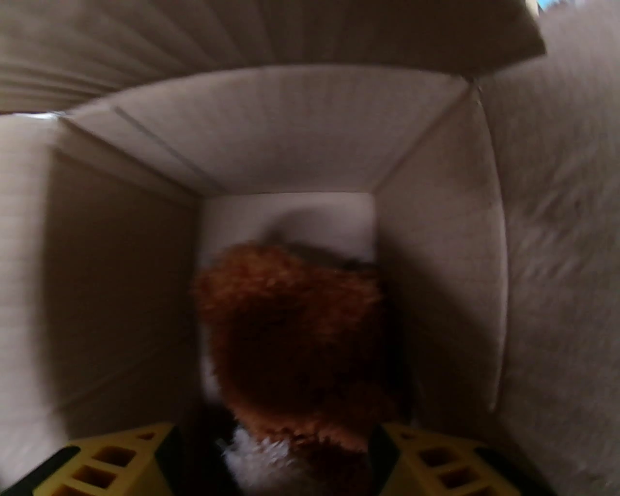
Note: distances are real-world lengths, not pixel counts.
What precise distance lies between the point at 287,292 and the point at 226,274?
2.7cm

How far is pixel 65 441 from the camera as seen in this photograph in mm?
82

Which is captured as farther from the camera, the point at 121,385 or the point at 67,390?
the point at 121,385

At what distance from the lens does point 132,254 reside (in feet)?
0.455

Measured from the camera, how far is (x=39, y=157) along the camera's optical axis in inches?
3.25

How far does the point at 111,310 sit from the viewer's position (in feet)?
0.400

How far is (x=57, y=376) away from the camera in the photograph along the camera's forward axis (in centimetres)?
8.6

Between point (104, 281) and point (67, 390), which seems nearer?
point (67, 390)

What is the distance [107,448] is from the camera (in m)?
0.065

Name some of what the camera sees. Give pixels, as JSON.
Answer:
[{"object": "brown plush toy", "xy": [290, 329]}]

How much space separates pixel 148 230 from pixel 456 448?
6.10 inches

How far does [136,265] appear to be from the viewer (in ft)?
0.464

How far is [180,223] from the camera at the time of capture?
0.593ft

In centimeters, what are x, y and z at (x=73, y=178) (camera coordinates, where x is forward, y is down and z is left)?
(10.0, -2.7, 7.6)

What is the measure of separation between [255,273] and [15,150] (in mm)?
108

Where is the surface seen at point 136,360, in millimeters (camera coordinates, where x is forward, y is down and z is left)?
(135, 51, 67)

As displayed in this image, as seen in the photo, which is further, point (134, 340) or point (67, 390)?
point (134, 340)
